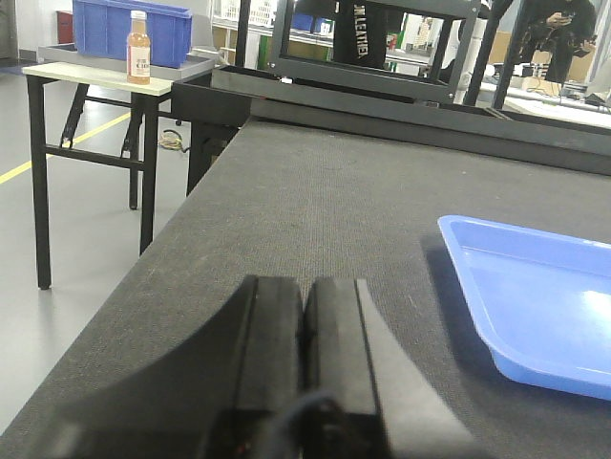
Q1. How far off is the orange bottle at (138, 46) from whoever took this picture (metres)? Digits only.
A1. 1.214

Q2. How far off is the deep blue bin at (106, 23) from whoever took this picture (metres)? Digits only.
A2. 1.301

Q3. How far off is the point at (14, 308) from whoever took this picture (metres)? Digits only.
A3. 1.621

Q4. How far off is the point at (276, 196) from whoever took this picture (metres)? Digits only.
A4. 0.603

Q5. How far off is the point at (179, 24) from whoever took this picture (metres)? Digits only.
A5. 1.327

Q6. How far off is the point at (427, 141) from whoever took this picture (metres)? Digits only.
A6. 0.992

